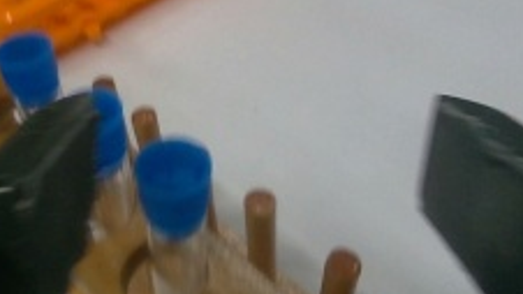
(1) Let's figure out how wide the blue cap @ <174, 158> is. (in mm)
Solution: about 14mm
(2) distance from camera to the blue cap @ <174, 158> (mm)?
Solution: about 109mm
